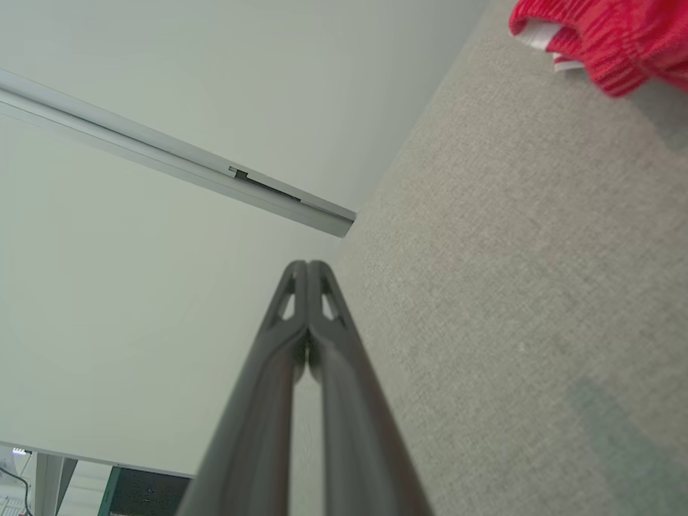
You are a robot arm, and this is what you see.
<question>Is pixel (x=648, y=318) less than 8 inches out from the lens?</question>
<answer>yes</answer>
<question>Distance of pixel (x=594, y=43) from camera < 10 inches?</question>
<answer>yes</answer>
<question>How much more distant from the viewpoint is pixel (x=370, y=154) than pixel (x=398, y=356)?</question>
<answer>around 16.6 inches</answer>
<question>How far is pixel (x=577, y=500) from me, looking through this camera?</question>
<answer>around 5.4 inches</answer>
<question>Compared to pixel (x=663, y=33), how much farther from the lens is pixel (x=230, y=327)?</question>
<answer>around 29.0 inches</answer>
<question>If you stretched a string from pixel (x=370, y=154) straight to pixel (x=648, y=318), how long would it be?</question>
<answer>around 22.8 inches</answer>
